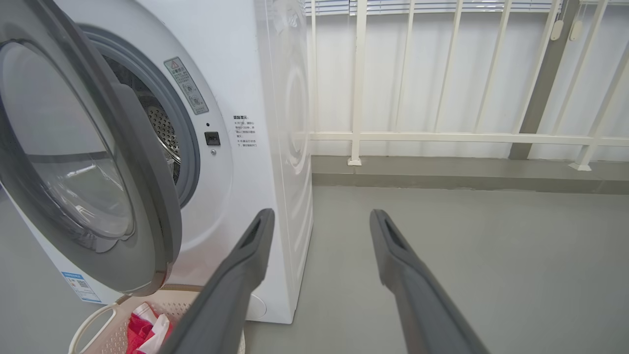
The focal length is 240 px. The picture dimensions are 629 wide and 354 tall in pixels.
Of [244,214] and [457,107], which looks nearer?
[244,214]

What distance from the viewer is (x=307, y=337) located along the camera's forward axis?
60.2 cm

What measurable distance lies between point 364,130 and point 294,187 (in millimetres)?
1017

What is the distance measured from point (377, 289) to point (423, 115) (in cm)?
107.8

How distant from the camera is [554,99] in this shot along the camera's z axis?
4.130 feet

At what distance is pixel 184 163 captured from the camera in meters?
0.433

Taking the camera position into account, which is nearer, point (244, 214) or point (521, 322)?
point (244, 214)

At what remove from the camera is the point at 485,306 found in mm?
660

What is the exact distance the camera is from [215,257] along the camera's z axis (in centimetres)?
51.0

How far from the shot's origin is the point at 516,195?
3.935 feet

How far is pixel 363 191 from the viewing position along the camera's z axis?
4.238 ft

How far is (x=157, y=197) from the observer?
0.883ft

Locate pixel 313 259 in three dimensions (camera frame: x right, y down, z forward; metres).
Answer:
(-0.001, 0.219, 0.840)

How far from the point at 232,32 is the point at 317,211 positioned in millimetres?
874

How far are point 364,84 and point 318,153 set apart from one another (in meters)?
0.468

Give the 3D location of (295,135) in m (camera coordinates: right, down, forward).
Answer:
(-0.044, -0.144, 0.574)

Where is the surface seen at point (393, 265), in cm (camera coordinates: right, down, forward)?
(2.8, 2.4, 8.3)

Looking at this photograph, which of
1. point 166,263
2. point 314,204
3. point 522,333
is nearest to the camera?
point 166,263

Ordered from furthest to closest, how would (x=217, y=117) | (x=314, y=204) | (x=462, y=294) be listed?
1. (x=314, y=204)
2. (x=462, y=294)
3. (x=217, y=117)

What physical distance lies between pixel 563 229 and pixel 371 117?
1027mm

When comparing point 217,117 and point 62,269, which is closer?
point 217,117

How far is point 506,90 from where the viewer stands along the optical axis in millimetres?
1292

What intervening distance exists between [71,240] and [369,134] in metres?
1.261
